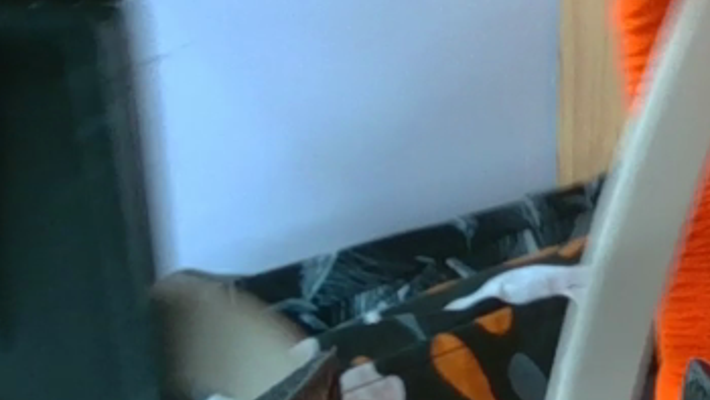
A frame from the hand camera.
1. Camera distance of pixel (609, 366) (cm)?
14.6 centimeters
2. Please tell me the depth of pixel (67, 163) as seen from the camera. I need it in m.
0.124 meters
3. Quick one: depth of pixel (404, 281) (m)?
0.488 meters
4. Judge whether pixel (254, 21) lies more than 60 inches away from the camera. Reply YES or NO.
NO
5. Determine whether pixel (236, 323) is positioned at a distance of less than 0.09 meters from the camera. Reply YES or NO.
NO
